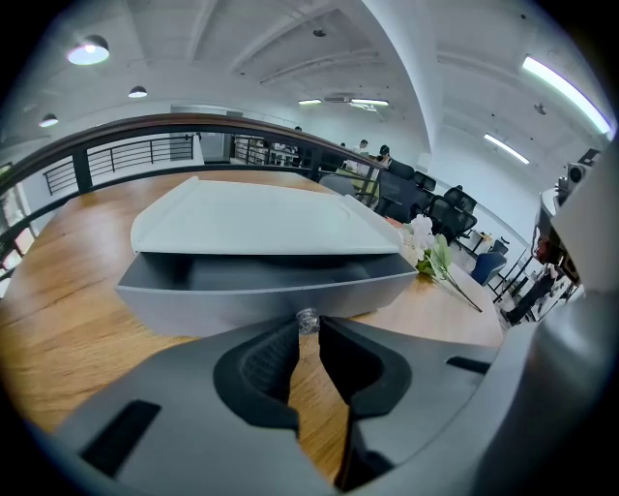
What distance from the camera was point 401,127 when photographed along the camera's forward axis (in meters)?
3.57

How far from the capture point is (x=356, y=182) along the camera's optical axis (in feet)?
7.26

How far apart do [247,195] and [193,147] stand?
5.64 meters

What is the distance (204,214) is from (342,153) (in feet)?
4.28

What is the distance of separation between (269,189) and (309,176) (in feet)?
3.19

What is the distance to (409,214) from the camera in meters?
1.58

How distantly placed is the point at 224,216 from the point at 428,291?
335 millimetres

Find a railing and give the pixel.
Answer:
(173, 127)

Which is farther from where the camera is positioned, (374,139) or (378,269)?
(374,139)

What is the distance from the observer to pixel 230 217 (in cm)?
12.4

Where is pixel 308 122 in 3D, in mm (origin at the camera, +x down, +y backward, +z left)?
(-4765, -4635, 61)

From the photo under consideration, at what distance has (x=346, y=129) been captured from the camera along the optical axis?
4.35 m

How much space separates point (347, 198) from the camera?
0.720 ft

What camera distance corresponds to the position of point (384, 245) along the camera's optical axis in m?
0.14

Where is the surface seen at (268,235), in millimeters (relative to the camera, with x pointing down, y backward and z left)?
(-9, -120, 34)

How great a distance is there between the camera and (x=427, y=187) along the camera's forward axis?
1.55m

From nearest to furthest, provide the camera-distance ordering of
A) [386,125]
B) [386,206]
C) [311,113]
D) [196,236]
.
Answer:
[196,236] < [386,206] < [386,125] < [311,113]
